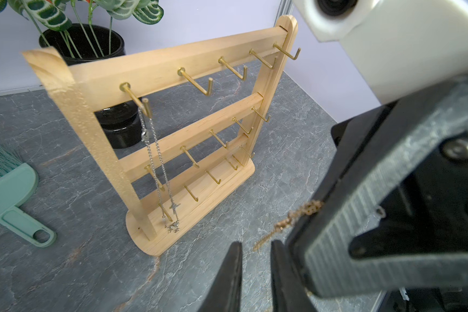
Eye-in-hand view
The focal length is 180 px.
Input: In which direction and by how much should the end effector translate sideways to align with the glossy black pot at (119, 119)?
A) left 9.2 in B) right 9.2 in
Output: A
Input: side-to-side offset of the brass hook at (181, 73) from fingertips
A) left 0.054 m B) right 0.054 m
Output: A
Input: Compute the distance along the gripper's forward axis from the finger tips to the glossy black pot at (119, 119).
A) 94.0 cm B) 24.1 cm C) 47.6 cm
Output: B
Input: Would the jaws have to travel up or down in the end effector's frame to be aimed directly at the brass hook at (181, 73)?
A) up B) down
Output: A
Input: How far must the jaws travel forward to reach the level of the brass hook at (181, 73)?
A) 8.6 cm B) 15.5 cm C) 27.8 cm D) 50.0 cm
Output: A
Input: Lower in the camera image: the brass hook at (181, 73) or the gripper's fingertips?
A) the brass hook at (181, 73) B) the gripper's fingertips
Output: B
